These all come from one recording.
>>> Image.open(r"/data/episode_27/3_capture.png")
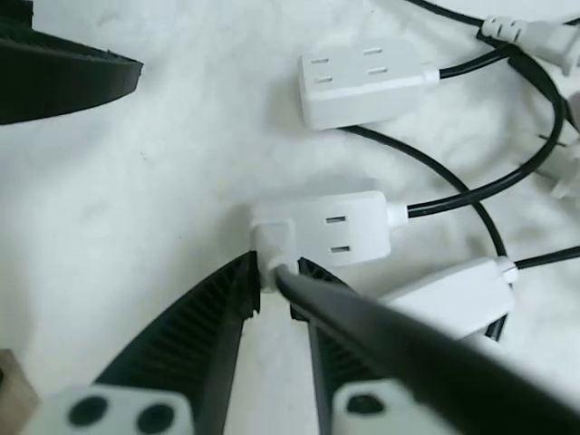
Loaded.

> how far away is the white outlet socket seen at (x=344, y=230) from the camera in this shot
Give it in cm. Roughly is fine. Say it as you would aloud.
Fourteen centimetres.
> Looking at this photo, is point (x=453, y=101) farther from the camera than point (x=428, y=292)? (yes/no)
Yes.
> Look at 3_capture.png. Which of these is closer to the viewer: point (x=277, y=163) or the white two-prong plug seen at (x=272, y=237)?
The white two-prong plug seen at (x=272, y=237).
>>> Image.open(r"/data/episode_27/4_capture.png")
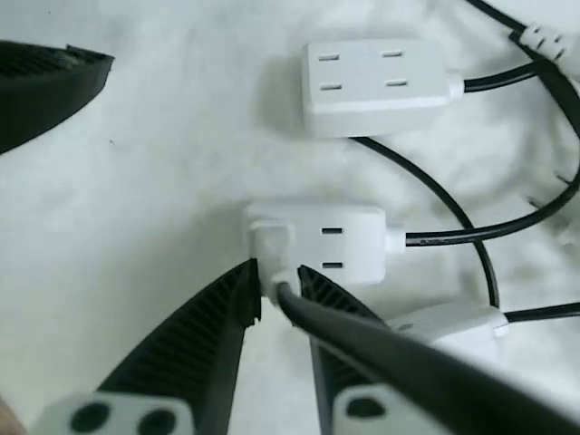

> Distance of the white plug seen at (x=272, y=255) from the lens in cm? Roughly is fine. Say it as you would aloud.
Thirteen centimetres.
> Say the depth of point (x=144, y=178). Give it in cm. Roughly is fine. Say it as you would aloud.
Sixteen centimetres.
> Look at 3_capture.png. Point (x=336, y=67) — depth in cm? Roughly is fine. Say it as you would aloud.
Sixteen centimetres.
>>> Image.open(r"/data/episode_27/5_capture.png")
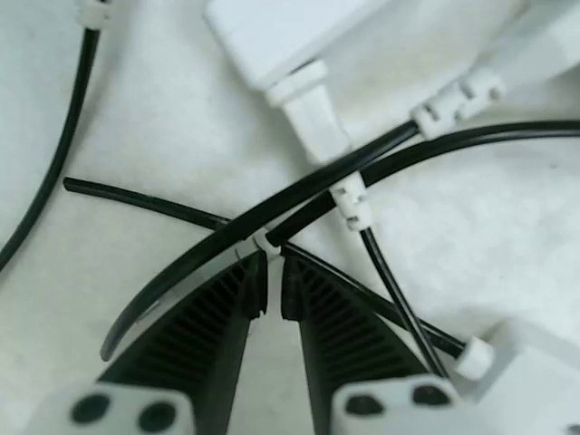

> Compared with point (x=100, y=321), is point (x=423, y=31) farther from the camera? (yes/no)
No.
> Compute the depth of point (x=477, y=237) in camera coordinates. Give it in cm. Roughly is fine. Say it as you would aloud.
Eleven centimetres.
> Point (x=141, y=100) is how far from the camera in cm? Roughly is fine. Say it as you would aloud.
Twelve centimetres.
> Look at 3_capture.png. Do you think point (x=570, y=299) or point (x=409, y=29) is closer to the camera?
Point (x=570, y=299).
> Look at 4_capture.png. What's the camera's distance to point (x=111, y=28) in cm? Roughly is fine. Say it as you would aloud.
Sixteen centimetres.
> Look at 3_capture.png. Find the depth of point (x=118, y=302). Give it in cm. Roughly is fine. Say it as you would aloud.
Eighteen centimetres.
